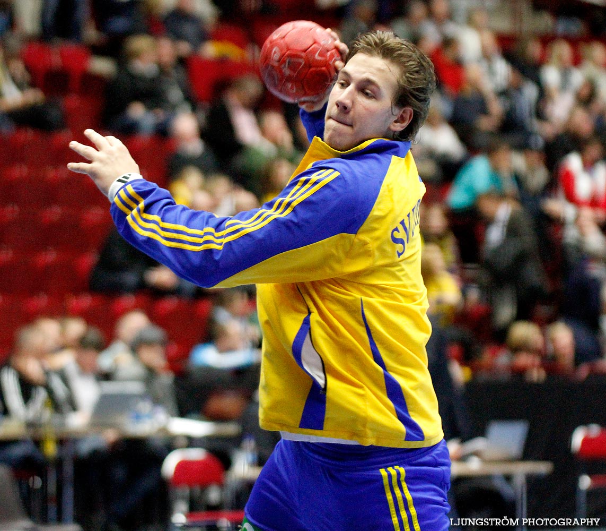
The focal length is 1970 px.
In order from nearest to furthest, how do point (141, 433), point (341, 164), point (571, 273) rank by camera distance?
1. point (341, 164)
2. point (141, 433)
3. point (571, 273)

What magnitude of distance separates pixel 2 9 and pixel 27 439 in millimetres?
8098

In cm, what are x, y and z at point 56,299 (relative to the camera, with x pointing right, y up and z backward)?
(-234, -32, -1872)

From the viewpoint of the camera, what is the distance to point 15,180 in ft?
63.7

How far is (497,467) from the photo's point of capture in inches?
526

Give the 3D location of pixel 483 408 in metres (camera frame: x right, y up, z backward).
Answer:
(1.44, -1.14, -15.74)

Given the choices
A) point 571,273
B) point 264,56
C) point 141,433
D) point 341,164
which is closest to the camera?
point 341,164

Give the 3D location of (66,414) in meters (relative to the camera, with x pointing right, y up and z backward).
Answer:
(-1.86, -1.17, -15.50)

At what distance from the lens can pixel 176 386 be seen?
1630cm

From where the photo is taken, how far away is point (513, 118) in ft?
82.3

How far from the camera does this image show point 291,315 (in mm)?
5762

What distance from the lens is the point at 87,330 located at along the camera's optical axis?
1661 cm

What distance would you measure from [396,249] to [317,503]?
30.5 inches

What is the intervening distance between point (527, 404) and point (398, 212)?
1030 centimetres

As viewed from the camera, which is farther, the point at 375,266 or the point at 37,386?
the point at 37,386

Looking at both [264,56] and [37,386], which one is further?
[37,386]

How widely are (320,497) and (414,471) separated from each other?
0.92 ft

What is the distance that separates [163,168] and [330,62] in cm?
1414

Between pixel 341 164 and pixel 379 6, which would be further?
pixel 379 6

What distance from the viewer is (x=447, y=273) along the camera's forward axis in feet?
61.5

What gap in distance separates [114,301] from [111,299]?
0.33 m

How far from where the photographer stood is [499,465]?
13.5m

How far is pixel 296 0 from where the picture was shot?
1095 inches
